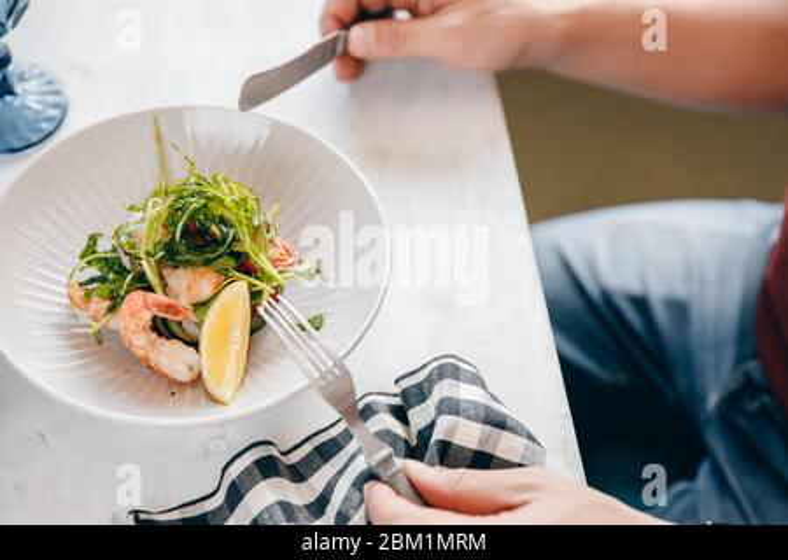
[request] Between the metal fork at pixel (335, 389) and the lemon wedge at pixel (225, 342), what's the distance? A rough figure will do.
[reply] ~82 mm
[request] Estimate the distance between the camera and the shrimp at pixel (151, 342). A rough figure will do.
[reply] ~834 mm
[request] What is the depth value of pixel (592, 49)? A rough figure will do.
[reply] ~1047 mm
